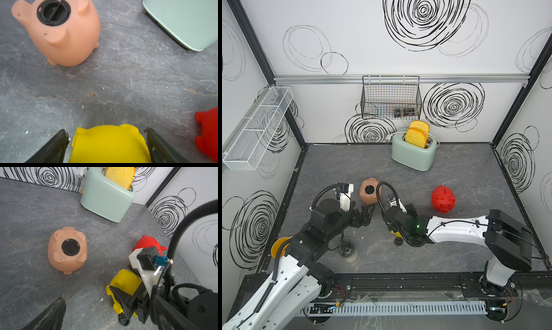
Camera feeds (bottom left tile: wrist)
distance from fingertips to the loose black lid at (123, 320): 258 mm
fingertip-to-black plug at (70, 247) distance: 183 mm
